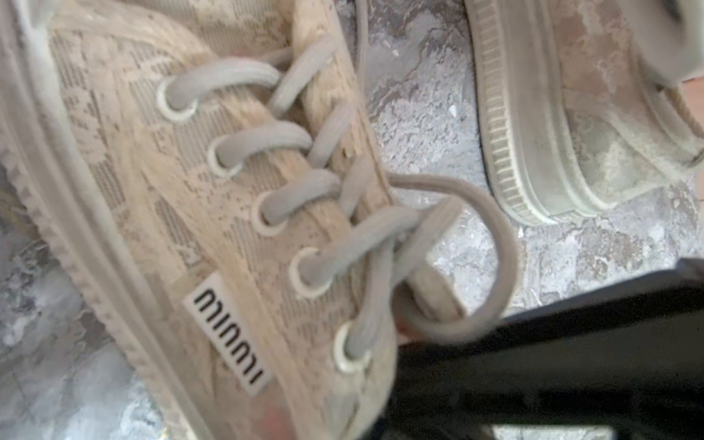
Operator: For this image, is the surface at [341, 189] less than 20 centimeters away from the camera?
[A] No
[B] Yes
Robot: [B]
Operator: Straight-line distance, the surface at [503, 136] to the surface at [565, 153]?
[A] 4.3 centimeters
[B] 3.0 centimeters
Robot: [B]
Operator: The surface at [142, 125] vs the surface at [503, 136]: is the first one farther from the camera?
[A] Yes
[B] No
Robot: [B]
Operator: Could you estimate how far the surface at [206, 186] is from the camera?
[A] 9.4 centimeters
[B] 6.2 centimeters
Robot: [A]
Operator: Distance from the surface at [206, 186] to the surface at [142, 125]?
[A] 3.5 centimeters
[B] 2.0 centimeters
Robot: [B]
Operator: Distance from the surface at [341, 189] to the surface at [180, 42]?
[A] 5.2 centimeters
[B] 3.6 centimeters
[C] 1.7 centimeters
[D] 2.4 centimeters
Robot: [A]
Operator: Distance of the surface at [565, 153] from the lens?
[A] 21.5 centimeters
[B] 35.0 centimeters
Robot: [A]
